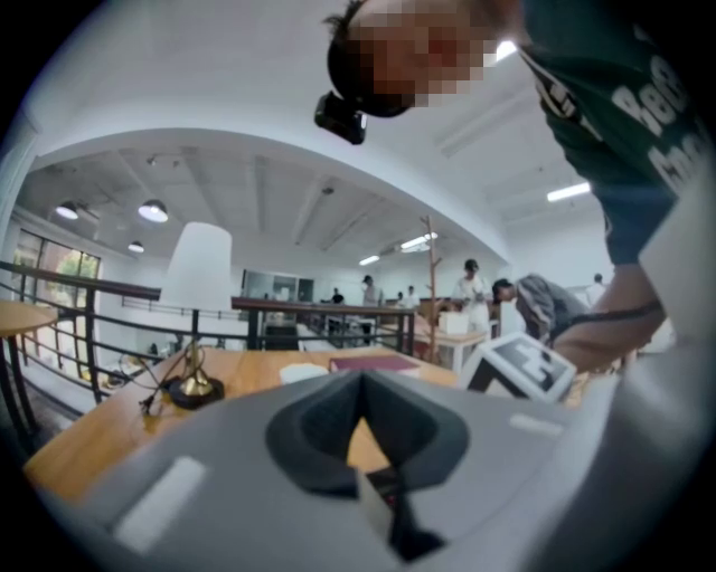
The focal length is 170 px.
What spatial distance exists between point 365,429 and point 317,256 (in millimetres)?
7074

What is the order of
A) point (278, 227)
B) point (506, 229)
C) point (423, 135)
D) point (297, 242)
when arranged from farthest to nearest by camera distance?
point (297, 242) > point (278, 227) > point (506, 229) > point (423, 135)

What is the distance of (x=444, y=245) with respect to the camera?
204.55 inches

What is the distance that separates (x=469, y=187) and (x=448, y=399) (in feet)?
12.178

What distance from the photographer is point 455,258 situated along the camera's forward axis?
511.5 centimetres

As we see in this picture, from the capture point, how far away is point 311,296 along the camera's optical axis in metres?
6.884

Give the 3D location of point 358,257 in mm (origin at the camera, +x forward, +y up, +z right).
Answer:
(7648, 1326, -57)

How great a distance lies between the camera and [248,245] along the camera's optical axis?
5733mm

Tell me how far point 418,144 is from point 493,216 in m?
2.553

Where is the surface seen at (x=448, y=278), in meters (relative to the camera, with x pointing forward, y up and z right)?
(5.269, 0.253, 2.963)

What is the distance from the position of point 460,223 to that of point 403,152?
123.5 centimetres

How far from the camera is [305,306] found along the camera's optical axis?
105.1 centimetres

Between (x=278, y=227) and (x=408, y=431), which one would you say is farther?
(x=278, y=227)

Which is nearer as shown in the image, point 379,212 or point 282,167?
point 282,167

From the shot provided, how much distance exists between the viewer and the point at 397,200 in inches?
67.60

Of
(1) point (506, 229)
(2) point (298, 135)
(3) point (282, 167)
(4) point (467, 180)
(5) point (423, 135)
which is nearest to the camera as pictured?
(2) point (298, 135)

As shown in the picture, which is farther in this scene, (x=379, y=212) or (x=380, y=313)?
(x=379, y=212)

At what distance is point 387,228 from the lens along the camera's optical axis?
5090mm

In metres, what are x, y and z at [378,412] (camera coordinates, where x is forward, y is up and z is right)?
(0.089, -0.078, 0.012)

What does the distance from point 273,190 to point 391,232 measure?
3715 millimetres

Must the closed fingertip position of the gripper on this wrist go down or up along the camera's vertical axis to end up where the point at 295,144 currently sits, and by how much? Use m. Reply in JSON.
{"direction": "up", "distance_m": 1.166}

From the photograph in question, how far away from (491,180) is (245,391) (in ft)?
14.724

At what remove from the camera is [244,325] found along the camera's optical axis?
17.349 feet

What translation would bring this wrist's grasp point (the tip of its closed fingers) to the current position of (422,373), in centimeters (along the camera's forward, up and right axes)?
(46.7, -28.1, 23.0)

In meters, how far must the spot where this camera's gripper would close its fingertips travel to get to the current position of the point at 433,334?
1.194

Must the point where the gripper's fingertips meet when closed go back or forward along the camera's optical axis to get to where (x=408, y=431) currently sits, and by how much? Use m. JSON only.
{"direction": "back", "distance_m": 0.047}

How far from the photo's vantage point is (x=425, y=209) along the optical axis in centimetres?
184.0
